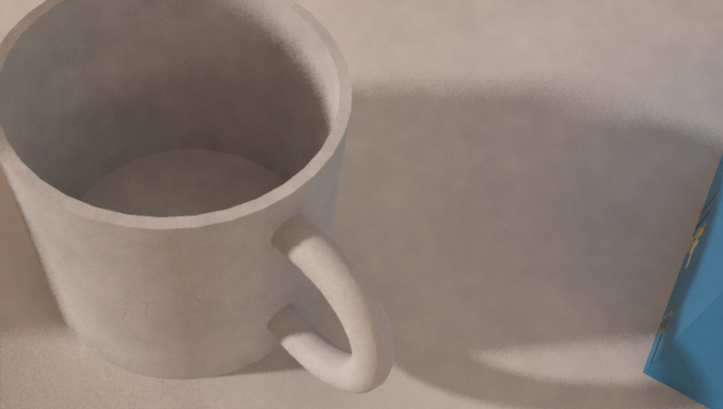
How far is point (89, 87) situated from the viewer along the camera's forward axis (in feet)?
0.738

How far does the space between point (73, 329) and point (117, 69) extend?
0.247 ft

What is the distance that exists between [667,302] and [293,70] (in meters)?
0.143

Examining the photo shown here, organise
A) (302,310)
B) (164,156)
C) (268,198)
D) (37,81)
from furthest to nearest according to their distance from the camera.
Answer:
(164,156), (302,310), (37,81), (268,198)

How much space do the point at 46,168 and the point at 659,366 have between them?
188 mm

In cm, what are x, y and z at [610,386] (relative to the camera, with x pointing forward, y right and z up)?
(23.9, 7.5, -5.5)

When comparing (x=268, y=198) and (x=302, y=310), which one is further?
(x=302, y=310)

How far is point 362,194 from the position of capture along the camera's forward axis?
0.270 meters

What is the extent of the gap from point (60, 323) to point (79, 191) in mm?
43

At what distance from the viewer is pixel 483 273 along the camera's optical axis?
0.844 feet

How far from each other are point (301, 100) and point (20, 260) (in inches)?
3.90

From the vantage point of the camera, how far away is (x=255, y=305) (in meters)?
0.202

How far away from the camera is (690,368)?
0.753 ft

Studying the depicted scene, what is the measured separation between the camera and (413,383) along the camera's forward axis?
9.13 inches

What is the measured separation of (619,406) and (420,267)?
0.240ft

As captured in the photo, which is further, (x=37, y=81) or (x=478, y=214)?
(x=478, y=214)

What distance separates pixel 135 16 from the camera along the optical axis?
21.7 centimetres

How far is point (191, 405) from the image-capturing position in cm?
22.0

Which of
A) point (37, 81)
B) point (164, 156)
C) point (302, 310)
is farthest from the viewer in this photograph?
point (164, 156)

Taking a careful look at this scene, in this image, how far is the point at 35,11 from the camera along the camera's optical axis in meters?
0.195

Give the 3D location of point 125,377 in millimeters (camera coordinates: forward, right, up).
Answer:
(222, -66, -49)

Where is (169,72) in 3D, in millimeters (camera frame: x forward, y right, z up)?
(237, -58, 40)
